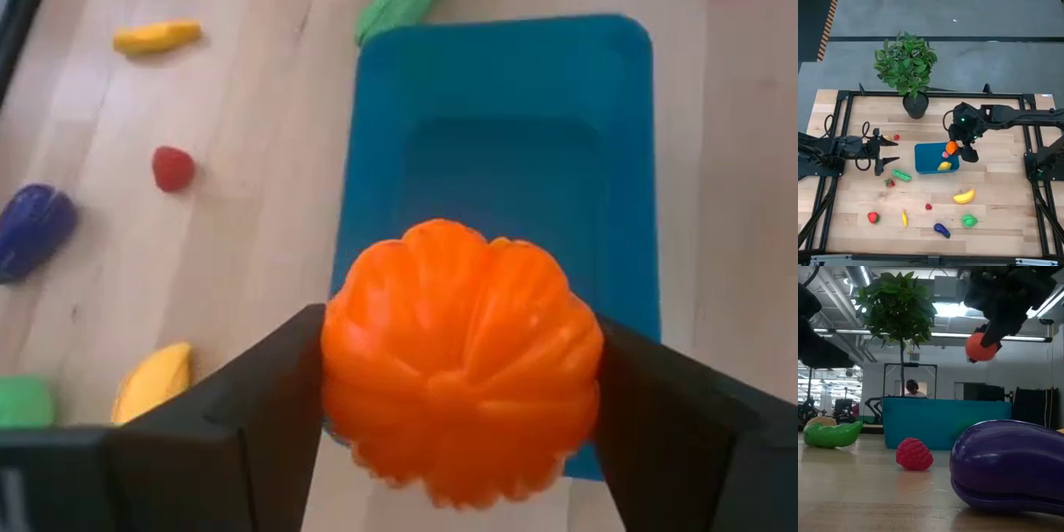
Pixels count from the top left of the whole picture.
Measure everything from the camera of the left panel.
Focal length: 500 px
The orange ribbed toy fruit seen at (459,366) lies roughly 2.6 centimetres from the fingertips.
